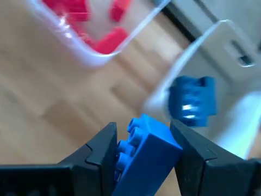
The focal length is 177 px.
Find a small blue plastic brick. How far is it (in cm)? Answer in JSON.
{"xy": [146, 149], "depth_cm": 7.9}
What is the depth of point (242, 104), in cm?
30.3
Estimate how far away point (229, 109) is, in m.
0.321
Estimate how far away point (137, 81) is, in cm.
29.1
